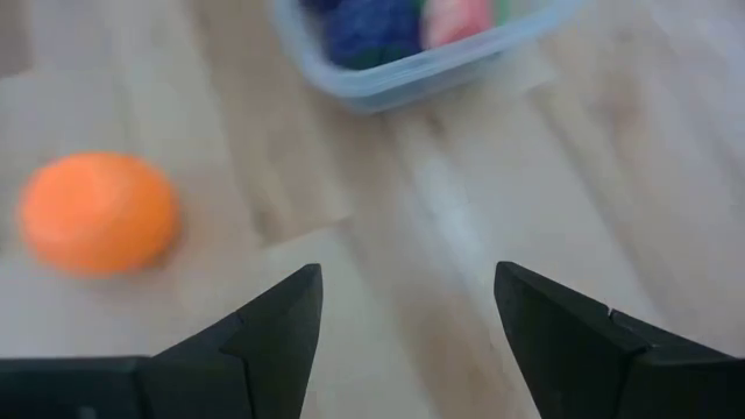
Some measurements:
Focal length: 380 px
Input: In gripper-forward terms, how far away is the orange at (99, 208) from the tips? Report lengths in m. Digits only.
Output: 0.034
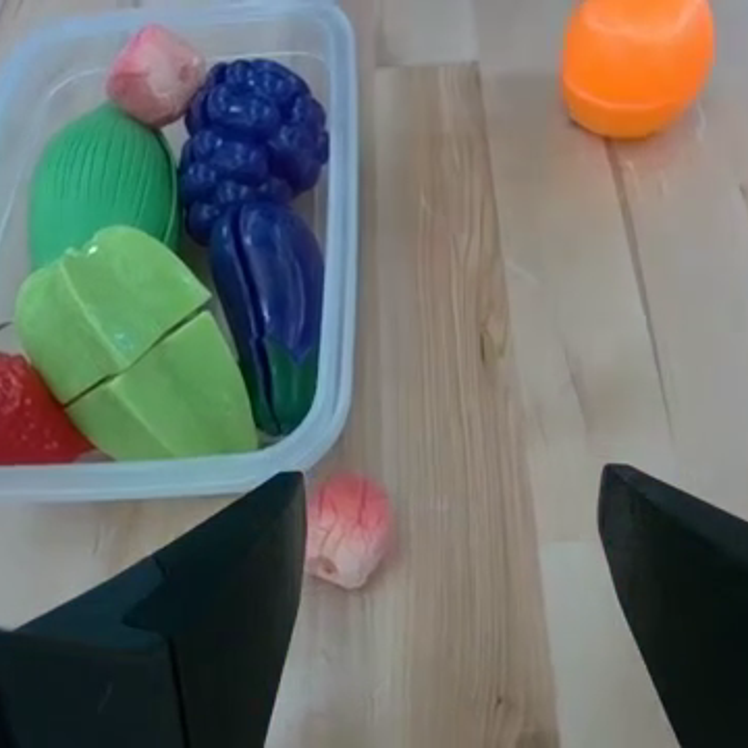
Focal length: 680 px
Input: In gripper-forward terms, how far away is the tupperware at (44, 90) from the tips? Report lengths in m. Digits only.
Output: 0.155
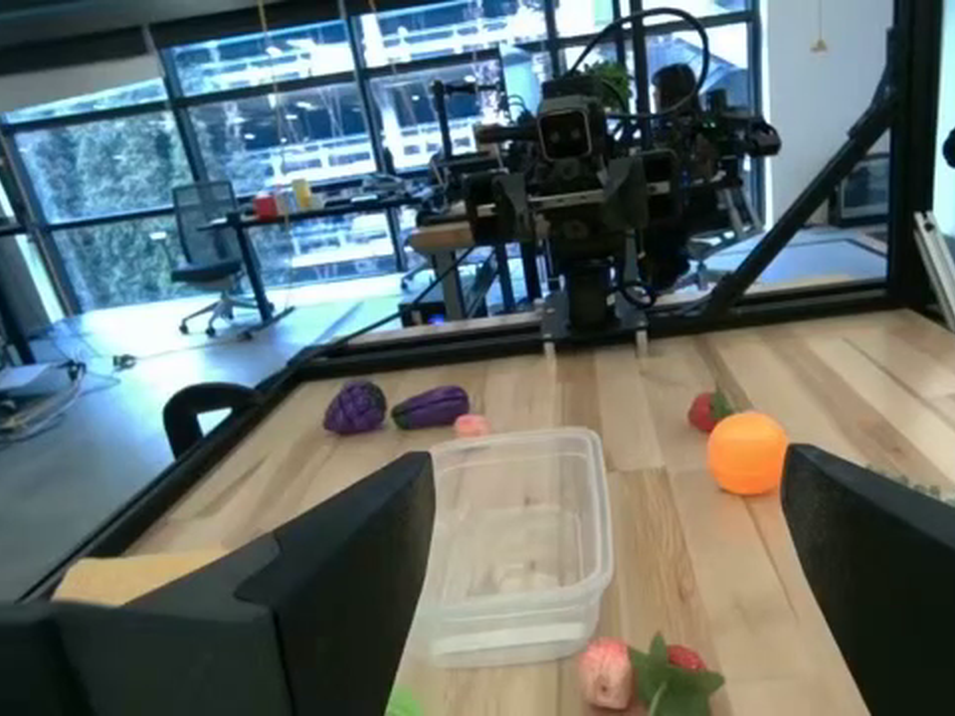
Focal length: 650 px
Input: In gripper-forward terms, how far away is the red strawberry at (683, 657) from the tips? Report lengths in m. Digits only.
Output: 0.130
